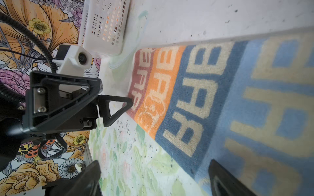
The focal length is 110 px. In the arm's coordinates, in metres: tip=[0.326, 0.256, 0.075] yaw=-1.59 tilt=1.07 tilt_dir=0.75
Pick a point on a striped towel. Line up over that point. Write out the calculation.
Striped towel: at (203, 101)
Where the gripper would land: (184, 158)
Offset right in the image ≈ 0.028 m
Offset up in the image ≈ 0.055 m
Image right, in the arm's axes = (cos(yaw), sin(yaw)) = (cos(-1.59), sin(-1.59)) = (-0.019, -1.000)
Image up, in the arm's axes = (-sin(yaw), cos(yaw)) = (1.000, -0.019)
Move = offset right * image right + offset up * image up = 0.028 * (-0.019, -1.000) + 0.055 * (1.000, -0.019) = (0.054, -0.029) m
Goal = tip + move = (0.326, 0.256) + (0.054, -0.029) = (0.380, 0.227) m
Length of the move = sqrt(0.054^2 + (-0.029)^2) = 0.061 m
Lined up before the move (within 0.02 m)? 0.061 >= 0.02, so no
